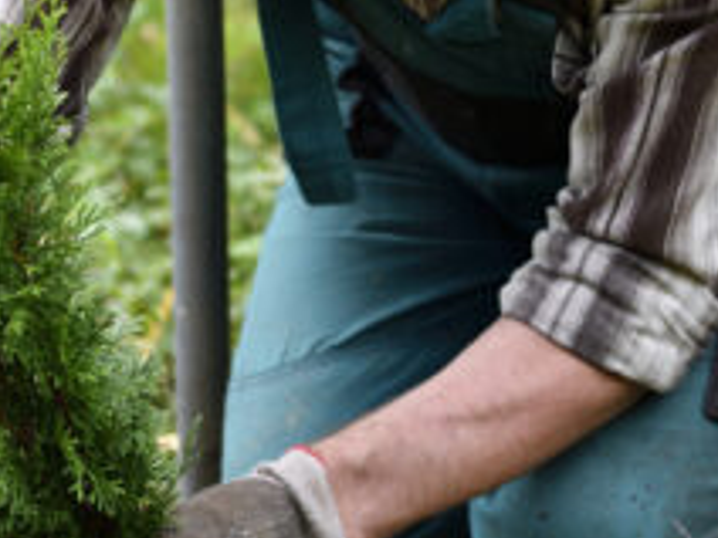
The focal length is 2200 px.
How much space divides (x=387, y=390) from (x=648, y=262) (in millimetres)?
763

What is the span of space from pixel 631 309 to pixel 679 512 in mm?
396

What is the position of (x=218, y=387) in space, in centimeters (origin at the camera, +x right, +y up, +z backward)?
(-21, -18, -332)

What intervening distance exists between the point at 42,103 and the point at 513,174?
1276 millimetres

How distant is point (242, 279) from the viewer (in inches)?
184

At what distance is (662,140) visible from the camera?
2711 mm

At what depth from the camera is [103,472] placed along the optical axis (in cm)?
230

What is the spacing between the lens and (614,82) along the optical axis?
2.72 meters

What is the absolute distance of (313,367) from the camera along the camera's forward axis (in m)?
3.44

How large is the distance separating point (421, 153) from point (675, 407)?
68 centimetres

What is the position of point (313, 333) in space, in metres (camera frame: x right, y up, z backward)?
(-0.07, -0.10, -3.47)

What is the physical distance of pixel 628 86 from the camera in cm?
272

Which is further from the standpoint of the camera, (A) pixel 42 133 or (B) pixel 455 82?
(B) pixel 455 82

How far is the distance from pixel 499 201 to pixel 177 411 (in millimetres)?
583

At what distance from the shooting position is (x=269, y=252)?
362 cm

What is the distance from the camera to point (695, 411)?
3034 millimetres

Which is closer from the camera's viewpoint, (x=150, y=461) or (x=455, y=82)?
(x=150, y=461)

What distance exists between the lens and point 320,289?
3.50 m

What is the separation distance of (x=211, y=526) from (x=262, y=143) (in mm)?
2939

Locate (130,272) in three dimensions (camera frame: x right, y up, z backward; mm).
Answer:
(-491, -7, -4723)
